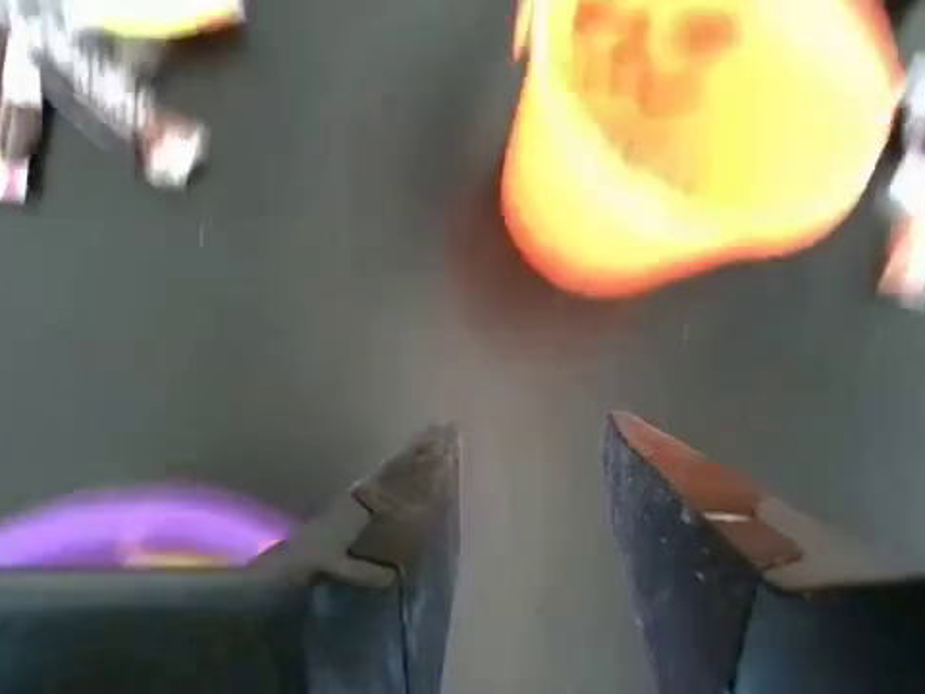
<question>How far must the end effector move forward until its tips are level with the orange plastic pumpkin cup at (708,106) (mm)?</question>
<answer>Approx. 251 mm.</answer>
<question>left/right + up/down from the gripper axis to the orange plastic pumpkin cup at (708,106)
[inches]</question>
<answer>Right by 4.4 in / up by 2.3 in.</answer>
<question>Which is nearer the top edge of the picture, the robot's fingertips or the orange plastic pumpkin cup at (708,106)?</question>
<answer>The orange plastic pumpkin cup at (708,106).</answer>
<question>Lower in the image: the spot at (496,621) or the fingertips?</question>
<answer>The spot at (496,621).</answer>
